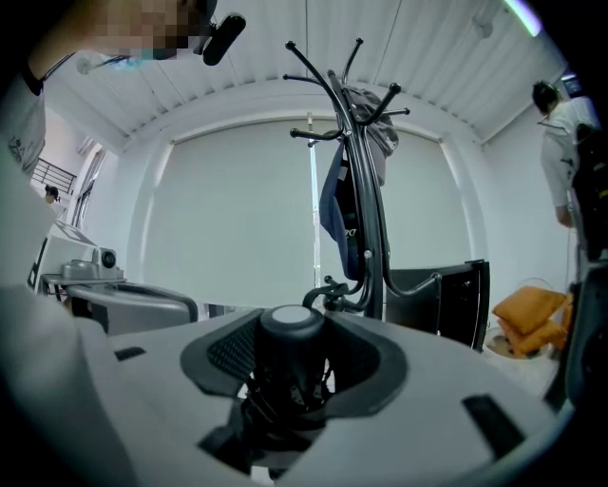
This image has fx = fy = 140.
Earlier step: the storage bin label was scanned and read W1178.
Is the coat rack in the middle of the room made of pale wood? No, the coat rack is dark and glossy, not pale wood.
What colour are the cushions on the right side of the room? The cushions are orange.
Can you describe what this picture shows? A wide-angle view of a white room shows a coat rack with clothing and a cap on it, pale blinds behind it, people at the sides and part of a black and grey device in the foreground.
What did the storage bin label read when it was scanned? The storage bin label read W1178.
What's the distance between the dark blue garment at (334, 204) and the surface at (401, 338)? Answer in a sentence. The segment joining the dark blue garment at (334, 204) and the surface at (401, 338) has a length of 21.8 cm.
